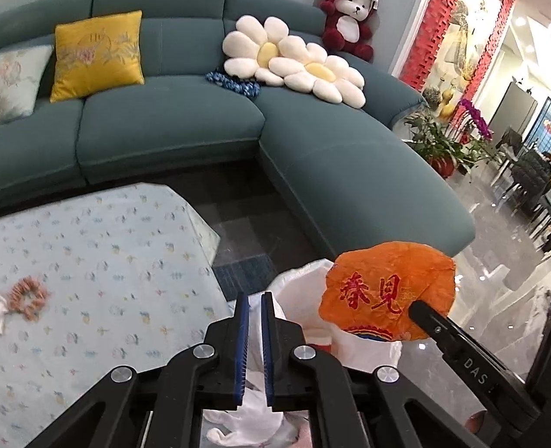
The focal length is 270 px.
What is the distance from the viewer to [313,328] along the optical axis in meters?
0.562

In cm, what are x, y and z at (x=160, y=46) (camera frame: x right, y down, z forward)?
(-53.6, -86.4, 100.0)

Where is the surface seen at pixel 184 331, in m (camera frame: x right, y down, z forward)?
(-0.129, 0.155, 0.347)

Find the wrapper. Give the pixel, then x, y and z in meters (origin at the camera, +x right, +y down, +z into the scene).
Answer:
(389, 291), at (0.103, 0.060, 0.221)

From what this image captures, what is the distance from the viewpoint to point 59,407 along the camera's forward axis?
0.204 meters

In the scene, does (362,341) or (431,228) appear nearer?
(362,341)

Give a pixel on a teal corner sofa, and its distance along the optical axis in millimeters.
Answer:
(175, 130), 832 millimeters

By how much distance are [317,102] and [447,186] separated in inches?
27.67

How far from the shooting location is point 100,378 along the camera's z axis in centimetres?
26.0

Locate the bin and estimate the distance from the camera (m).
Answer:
[297,291], 0.460 m

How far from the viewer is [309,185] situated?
0.808 meters

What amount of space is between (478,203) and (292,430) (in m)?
2.850

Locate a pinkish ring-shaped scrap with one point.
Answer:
(30, 298)

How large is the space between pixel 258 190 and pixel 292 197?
42.5cm

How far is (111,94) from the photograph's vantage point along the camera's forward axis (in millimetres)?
830

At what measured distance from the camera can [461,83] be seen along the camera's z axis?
1831mm

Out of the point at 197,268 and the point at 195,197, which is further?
the point at 195,197

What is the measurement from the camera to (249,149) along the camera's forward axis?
102.9 cm

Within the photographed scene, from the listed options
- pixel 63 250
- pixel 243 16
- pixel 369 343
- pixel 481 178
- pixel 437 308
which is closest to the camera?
pixel 437 308

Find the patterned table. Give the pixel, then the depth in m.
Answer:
[101, 261], 0.378 m

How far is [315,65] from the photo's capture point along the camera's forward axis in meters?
1.272

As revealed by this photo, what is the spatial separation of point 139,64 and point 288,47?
0.786 metres
